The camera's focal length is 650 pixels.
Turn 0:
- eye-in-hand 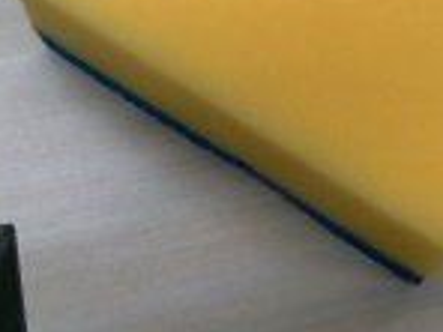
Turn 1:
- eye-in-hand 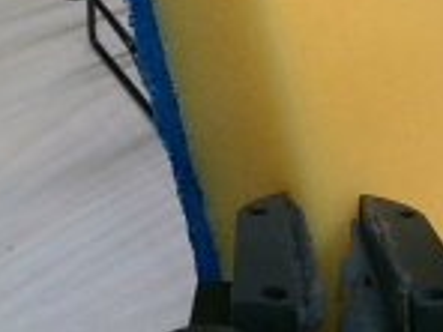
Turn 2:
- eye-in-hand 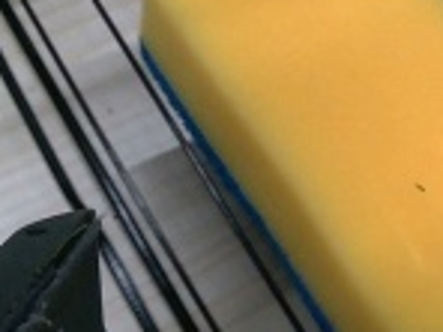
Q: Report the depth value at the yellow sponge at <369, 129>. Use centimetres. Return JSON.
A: {"estimate_cm": 14.6}
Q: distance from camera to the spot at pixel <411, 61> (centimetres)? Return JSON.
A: {"estimate_cm": 15.7}
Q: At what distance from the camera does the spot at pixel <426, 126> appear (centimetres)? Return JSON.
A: {"estimate_cm": 14.9}
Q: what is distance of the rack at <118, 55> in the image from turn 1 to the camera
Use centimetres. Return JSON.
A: {"estimate_cm": 34.5}
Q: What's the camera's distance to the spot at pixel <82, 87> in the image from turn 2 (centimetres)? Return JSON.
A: {"estimate_cm": 22.3}
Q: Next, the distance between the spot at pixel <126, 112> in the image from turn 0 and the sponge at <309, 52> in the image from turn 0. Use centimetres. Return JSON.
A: {"estimate_cm": 5.4}
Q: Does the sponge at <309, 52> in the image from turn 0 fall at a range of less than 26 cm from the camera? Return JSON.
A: {"estimate": true}
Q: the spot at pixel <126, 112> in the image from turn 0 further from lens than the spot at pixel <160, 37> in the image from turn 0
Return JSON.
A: {"estimate": true}
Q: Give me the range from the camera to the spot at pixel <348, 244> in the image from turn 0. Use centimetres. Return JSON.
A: {"estimate_cm": 15.3}
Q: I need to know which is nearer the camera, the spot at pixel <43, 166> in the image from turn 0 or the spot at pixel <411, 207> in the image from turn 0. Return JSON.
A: {"estimate": "spot at pixel <411, 207> in the image from turn 0"}
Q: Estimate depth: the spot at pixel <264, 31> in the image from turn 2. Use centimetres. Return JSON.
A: {"estimate_cm": 15.7}
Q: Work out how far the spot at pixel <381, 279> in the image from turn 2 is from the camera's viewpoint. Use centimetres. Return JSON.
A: {"estimate_cm": 13.1}
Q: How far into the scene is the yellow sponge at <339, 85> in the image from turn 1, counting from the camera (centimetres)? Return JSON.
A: {"estimate_cm": 10.6}
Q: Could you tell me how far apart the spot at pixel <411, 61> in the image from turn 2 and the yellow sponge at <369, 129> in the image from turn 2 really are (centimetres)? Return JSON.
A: {"estimate_cm": 2.4}
